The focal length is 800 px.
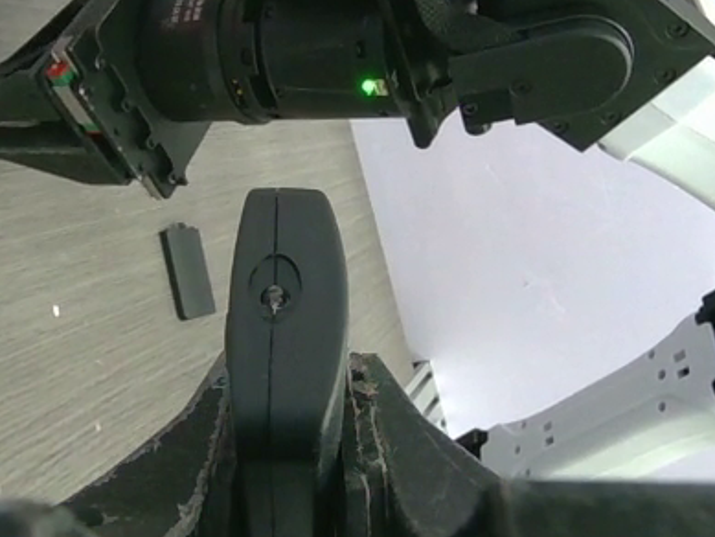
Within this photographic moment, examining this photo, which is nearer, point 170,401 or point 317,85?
point 317,85

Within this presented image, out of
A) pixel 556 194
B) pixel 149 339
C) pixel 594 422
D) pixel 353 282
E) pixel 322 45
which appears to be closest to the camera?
pixel 322 45

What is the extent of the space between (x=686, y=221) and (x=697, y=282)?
63mm

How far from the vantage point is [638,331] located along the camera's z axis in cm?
84.5

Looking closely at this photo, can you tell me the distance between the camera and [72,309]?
39.4 cm

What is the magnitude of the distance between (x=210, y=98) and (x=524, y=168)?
0.599 meters

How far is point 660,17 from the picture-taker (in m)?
0.245

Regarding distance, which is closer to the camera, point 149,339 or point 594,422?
point 149,339

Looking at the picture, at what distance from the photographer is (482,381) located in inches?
35.69

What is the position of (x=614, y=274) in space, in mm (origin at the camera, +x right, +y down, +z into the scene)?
(267, 6, 840)

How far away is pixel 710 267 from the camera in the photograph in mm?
812

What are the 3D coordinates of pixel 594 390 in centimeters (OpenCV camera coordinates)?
(14.5, 7.5, 49.6)

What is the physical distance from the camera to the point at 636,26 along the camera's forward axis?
0.247 m

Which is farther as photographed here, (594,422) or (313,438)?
(594,422)

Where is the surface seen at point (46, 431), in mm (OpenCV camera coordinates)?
(-143, 75, 360)

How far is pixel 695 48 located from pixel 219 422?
21.5cm

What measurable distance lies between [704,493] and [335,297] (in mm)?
58

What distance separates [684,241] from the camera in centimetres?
81.6

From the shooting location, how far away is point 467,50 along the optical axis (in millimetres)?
245

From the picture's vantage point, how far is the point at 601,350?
2.821ft

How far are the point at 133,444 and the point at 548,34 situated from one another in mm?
298

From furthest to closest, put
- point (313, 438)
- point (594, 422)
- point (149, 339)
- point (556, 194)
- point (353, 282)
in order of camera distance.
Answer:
point (556, 194)
point (353, 282)
point (594, 422)
point (149, 339)
point (313, 438)

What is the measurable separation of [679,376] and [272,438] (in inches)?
16.04
